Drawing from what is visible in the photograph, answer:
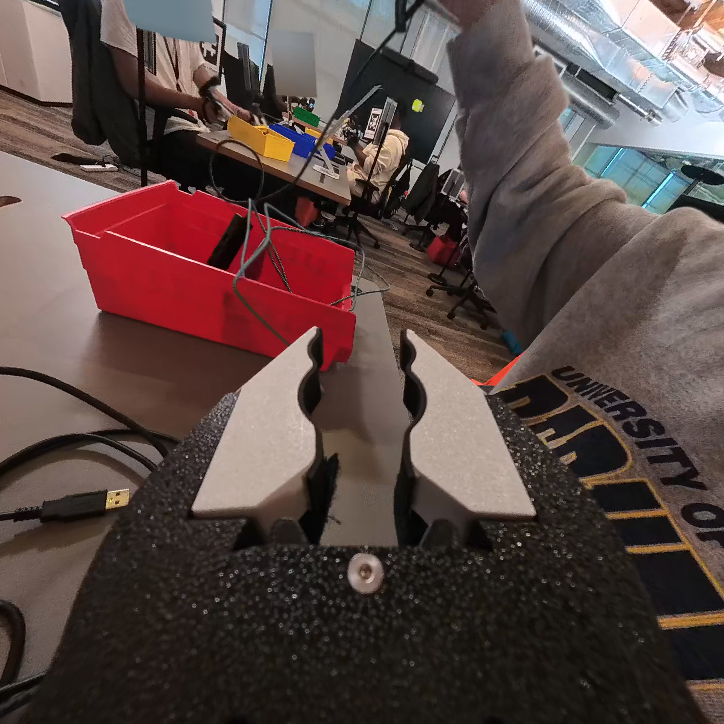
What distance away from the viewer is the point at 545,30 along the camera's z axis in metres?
3.91

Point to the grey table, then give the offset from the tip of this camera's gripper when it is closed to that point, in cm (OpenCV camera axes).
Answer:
(59,337), offset (-29.4, -0.9, 14.2)

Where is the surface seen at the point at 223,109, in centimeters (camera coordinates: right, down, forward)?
(-74.2, -135.5, 163.0)

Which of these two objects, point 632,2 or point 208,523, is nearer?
point 208,523

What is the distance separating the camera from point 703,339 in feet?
0.74

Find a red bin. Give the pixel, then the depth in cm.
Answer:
(203,290), 31.5 cm

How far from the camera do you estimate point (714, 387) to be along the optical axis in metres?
0.21

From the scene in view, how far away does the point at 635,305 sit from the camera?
27.2cm

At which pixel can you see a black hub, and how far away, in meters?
(230, 247), 0.396 meters

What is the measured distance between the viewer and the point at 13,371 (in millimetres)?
243

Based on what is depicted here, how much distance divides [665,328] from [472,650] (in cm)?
31.9

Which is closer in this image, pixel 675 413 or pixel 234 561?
pixel 234 561

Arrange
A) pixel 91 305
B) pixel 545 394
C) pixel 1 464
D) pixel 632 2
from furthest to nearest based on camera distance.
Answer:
pixel 632 2, pixel 91 305, pixel 545 394, pixel 1 464

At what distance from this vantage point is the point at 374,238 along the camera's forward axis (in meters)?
3.42

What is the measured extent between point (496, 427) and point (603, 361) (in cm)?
26.6

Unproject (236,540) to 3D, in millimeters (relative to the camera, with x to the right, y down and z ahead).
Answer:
(-24, 34, 58)

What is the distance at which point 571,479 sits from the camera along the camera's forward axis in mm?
69

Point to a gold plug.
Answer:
(117,499)

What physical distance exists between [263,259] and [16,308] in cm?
29.0

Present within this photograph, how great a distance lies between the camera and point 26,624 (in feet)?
0.52

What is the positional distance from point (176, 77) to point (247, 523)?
224.3 cm
